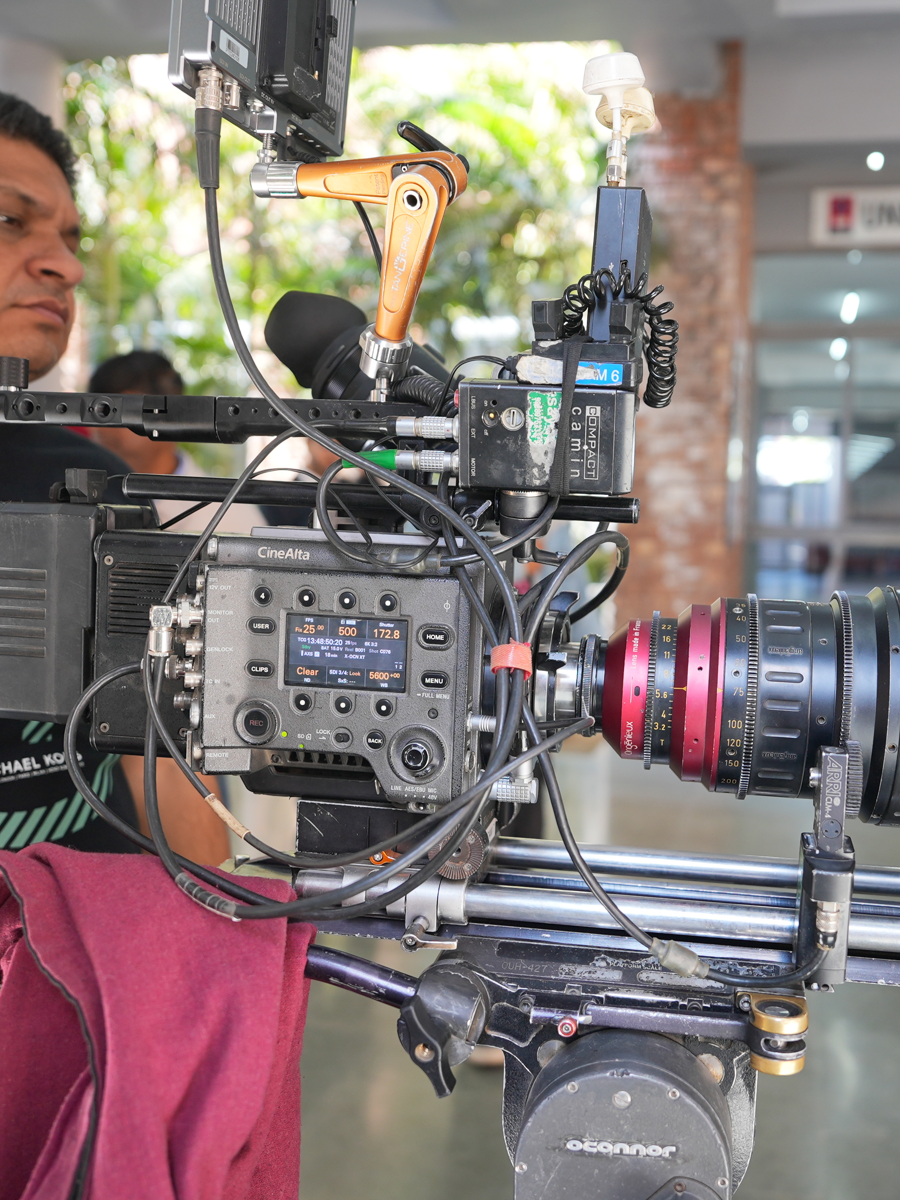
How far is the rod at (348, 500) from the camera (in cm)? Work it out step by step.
Edge pixels: (120, 489), (638, 510)
True span ≈ 30.9 cm
Span in pixels = √((638 − 120)² + (510 − 489)²) = 518 px
Focal length ≈ 1200 px
Distance = focal length × true span ÷ span in pixels = 1200 × 30.9 ÷ 518 = 71.6 cm
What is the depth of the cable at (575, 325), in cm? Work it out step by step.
Edge pixels: (643, 275), (643, 401)
True span ≈ 7.3 cm
Span in pixels = 401 − 275 = 126 px
Distance = focal length × true span ÷ span in pixels = 1200 × 7.3 ÷ 126 = 69.5 cm
